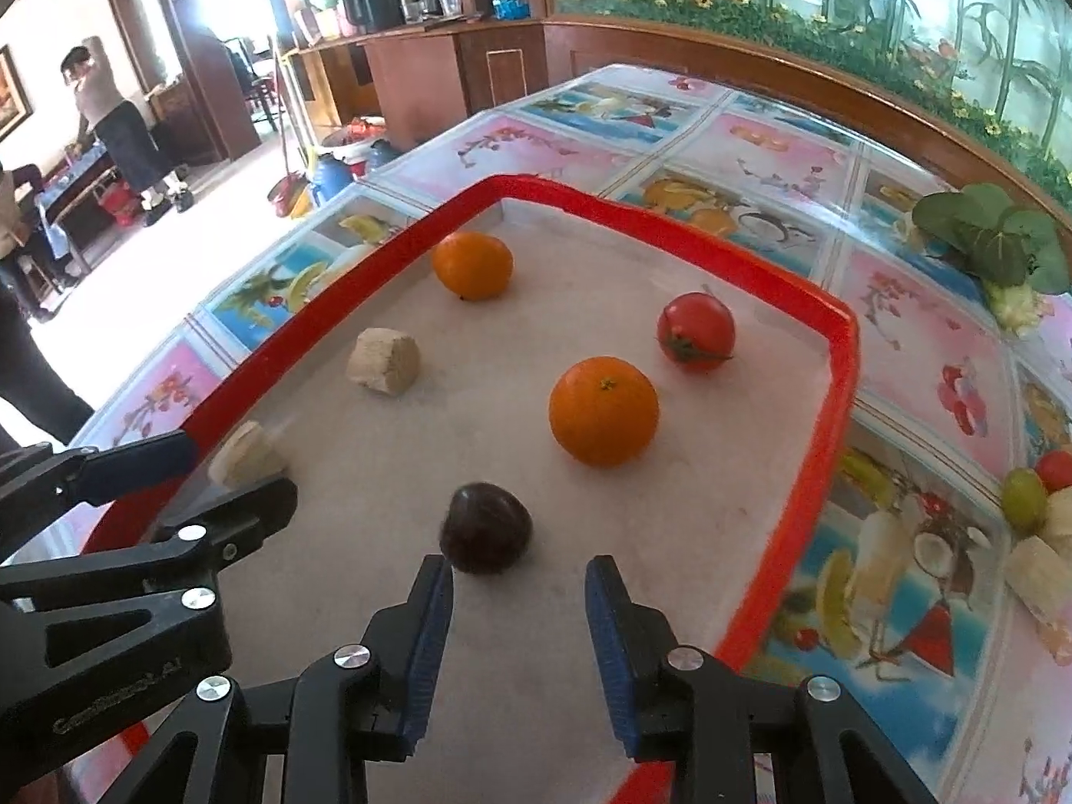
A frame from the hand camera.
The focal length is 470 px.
If the dark purple fruit @ x=485, y=531 were moved halfway toward the red tomato @ x=694, y=326, would it then be right of the red tomato @ x=694, y=326 in the camera's view?
1) no
2) yes

1)

In standard pixel coordinates, does the red tomato @ x=694, y=326 have a larger x-coordinate than the dark purple fruit @ x=485, y=531?
1) yes
2) no

1)

